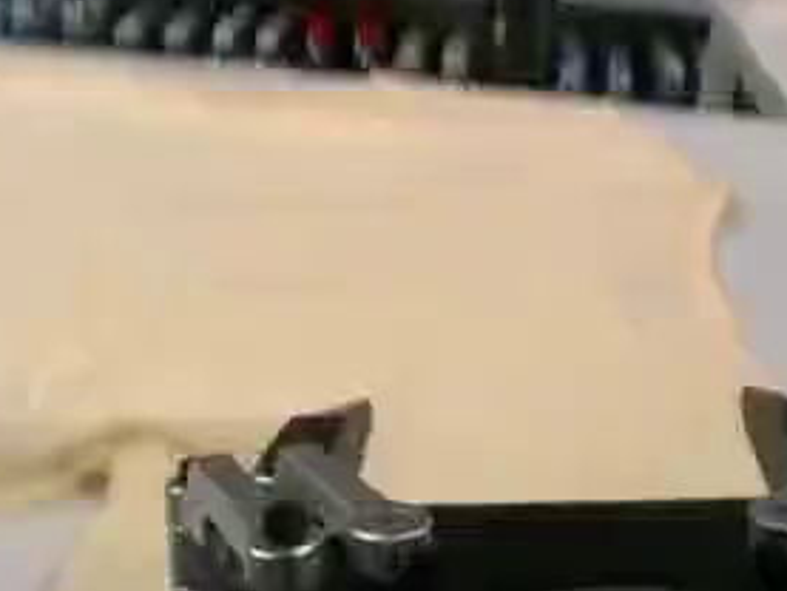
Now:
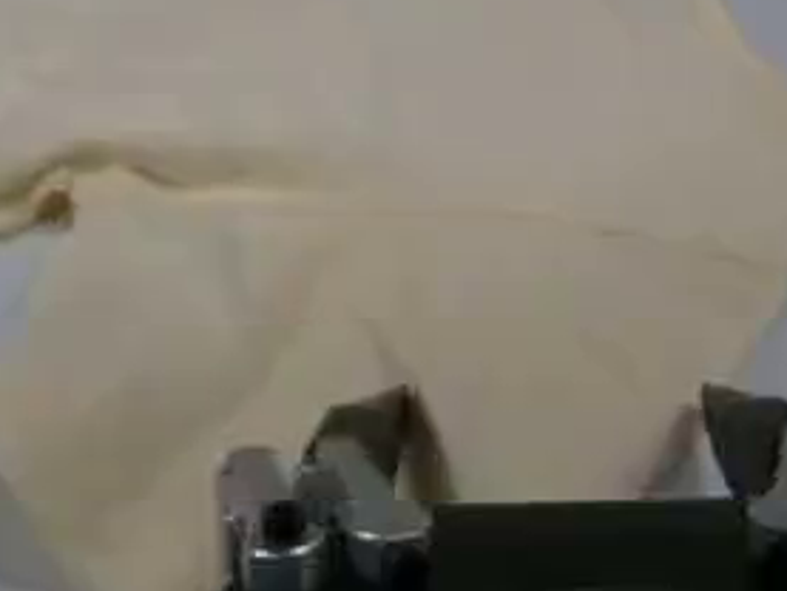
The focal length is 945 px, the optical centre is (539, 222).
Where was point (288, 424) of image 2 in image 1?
out of view
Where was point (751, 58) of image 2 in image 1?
[744, 352]
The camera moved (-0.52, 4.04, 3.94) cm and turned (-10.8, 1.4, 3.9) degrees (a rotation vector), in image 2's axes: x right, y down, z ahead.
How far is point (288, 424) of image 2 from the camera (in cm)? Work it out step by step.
Same point in image 1: out of view, so can't triangulate
Depth by eye: about 22.1 cm
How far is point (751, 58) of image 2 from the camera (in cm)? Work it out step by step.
Same point in image 1: (744, 352)
Lens distortion: small
Corrected for the turn = (744, 352) rotated by (10.8, -1.4, -3.9) degrees = (721, 160)
Parallax in y = 160 - 58 = 102 px
Pixels from centre = 160 - 222 = -62 px
Depth = (focal length * move down - pixels from centre * move ahead) / parallax = (945 * 4.04 - (-62) * 3.94) / 102 = (3817.8 - (-244.28)) / 102 = 4062.08 / 102 = 39.8 cm
